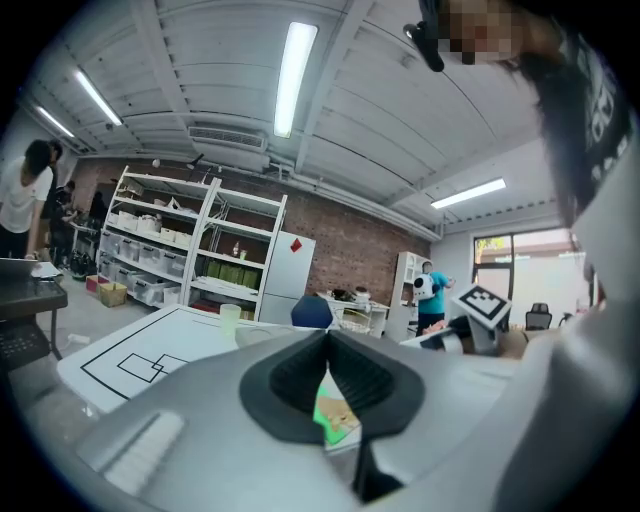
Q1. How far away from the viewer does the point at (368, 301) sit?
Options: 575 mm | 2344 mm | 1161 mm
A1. 2344 mm

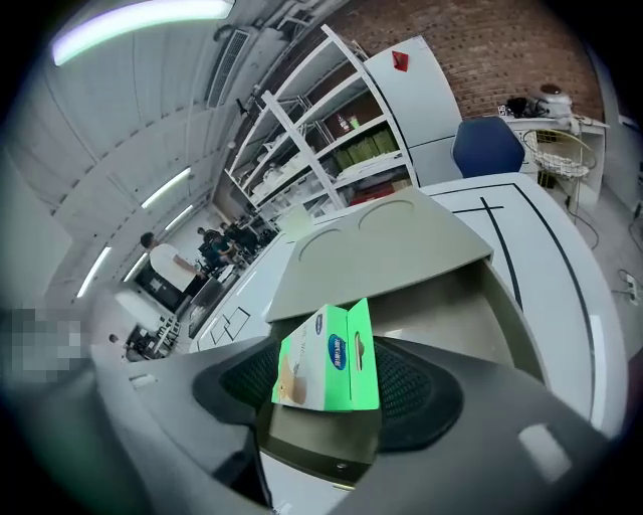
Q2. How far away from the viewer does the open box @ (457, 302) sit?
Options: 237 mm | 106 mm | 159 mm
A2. 106 mm

